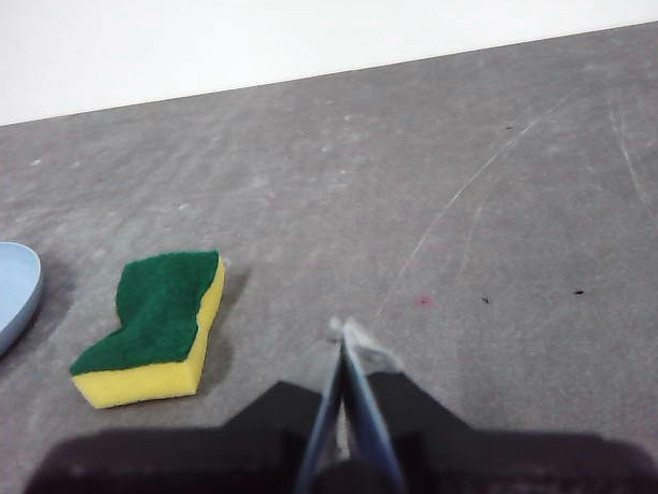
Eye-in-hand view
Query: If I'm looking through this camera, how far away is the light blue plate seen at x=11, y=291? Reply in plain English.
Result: From where the picture was taken, the light blue plate seen at x=11, y=291 is about 392 mm away.
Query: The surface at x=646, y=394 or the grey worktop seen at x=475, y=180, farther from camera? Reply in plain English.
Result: As for the surface at x=646, y=394 and the grey worktop seen at x=475, y=180, the farther away is the grey worktop seen at x=475, y=180.
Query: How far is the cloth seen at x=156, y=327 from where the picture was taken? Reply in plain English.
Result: The depth of the cloth seen at x=156, y=327 is 274 mm.
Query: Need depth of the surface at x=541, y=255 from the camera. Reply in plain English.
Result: The estimated depth of the surface at x=541, y=255 from the camera is 316 mm.
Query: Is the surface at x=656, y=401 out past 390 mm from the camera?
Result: No
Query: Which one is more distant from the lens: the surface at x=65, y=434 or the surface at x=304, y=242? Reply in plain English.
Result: In this photo, of the surface at x=65, y=434 and the surface at x=304, y=242, the more distant one is the surface at x=304, y=242.
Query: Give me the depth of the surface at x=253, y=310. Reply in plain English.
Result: The surface at x=253, y=310 appears at a camera distance of 329 mm.
